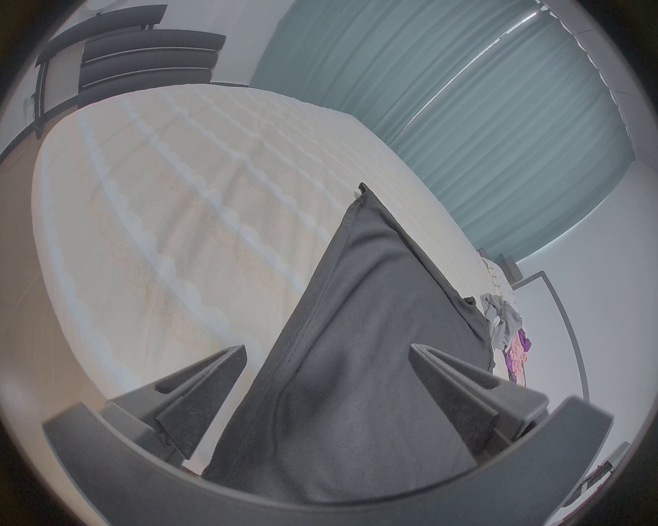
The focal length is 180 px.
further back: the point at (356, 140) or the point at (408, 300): the point at (356, 140)
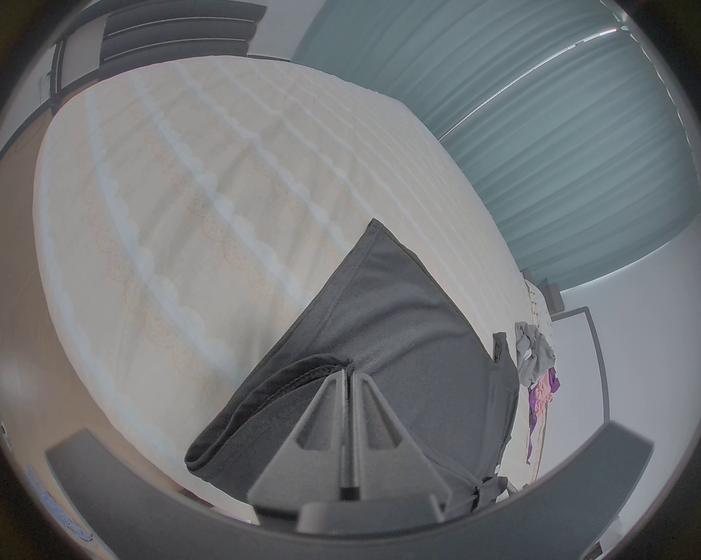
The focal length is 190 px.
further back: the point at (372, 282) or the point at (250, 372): the point at (372, 282)
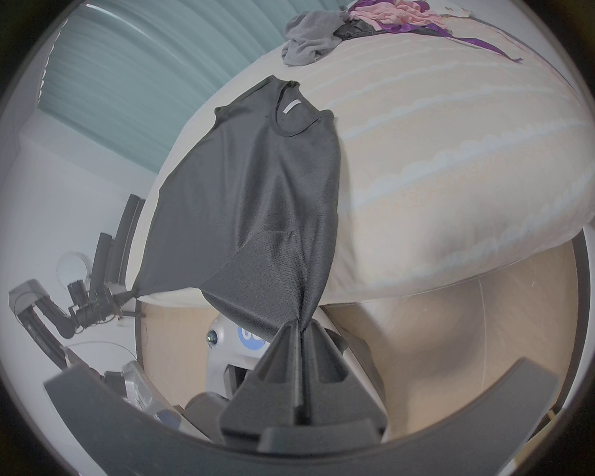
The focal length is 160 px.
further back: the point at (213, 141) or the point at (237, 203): the point at (213, 141)
